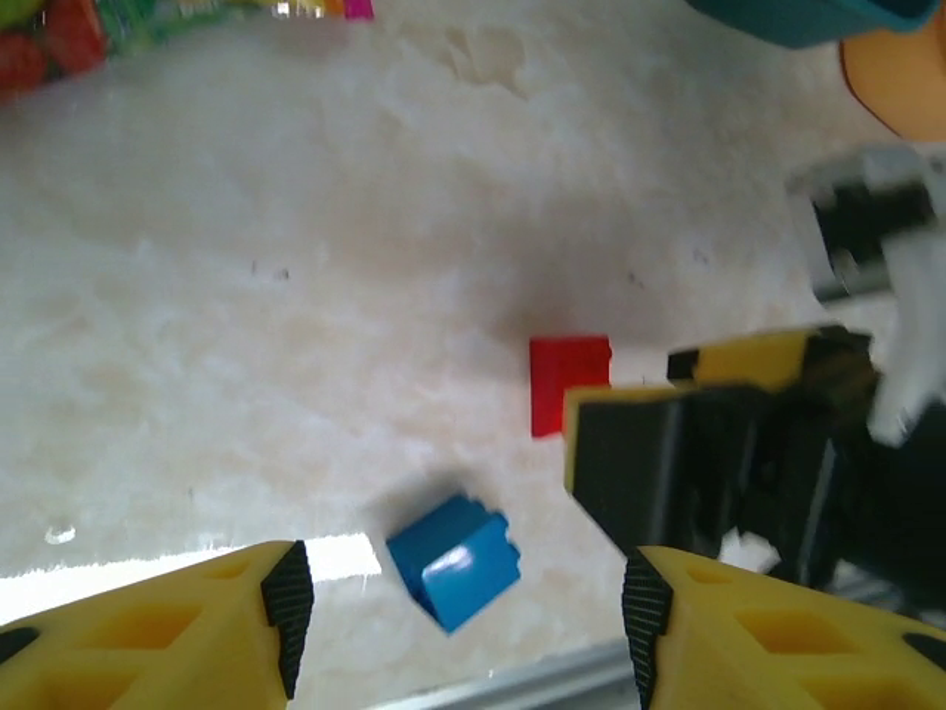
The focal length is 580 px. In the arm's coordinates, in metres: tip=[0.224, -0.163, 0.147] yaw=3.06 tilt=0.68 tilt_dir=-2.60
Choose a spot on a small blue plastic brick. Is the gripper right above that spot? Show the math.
Small blue plastic brick: pixel (454, 559)
Where the gripper would land: (259, 428)
Gap right in the image ~ 0.063 m
Gap up in the image ~ -0.051 m
Image right, in the arm's axes = (cos(yaw), sin(yaw)) = (cos(3.06), sin(3.06)) = (-0.997, 0.082)
Image up, in the arm's axes = (-sin(yaw), cos(yaw)) = (-0.082, -0.997)
Move = gap right * image right + gap up * image up = 0.063 * (-0.997, 0.082) + (-0.051) * (-0.082, -0.997) = (-0.059, 0.056) m
Target = tip + move = (0.224, -0.163) + (-0.059, 0.056) = (0.165, -0.107) m
Length of the move = sqrt((-0.059)**2 + 0.056**2) = 0.081 m
Lined up (within 0.02 m)? 0.081 >= 0.02, so no
